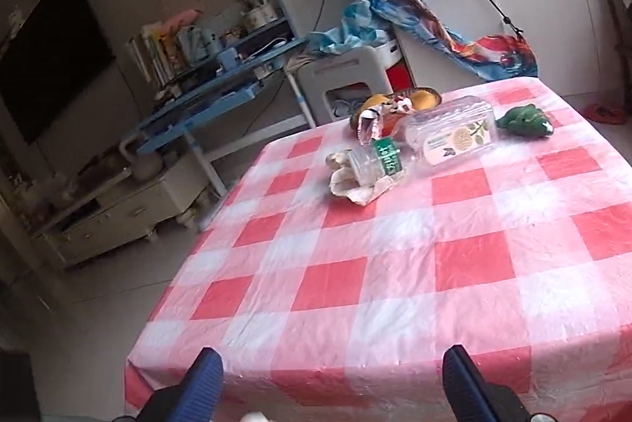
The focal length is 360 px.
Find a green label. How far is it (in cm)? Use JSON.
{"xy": [386, 152], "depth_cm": 34.8}
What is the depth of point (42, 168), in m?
2.08
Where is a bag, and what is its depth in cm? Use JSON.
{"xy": [500, 56], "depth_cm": 103.1}
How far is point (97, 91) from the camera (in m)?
1.64
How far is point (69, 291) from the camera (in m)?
1.93
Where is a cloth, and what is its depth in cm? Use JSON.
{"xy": [536, 255], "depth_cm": 22.2}
